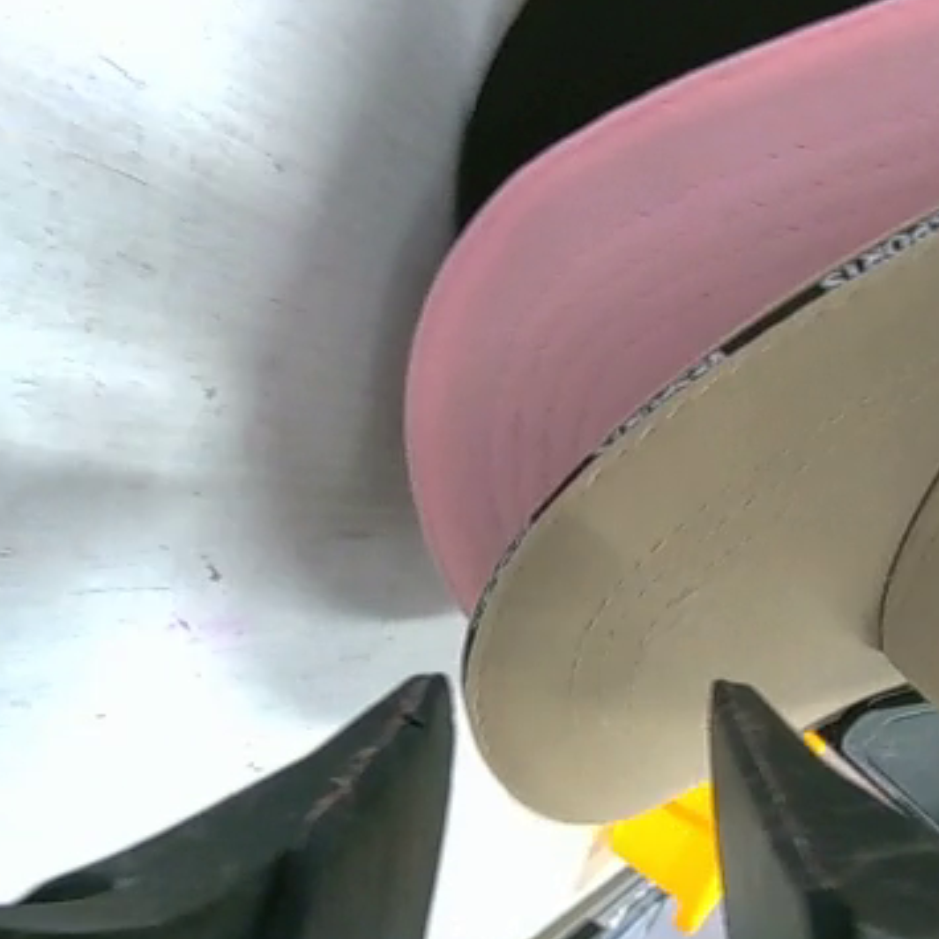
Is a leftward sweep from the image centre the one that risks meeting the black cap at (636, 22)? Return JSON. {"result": "no"}
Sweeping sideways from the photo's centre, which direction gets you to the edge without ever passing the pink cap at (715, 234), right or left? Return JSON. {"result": "left"}
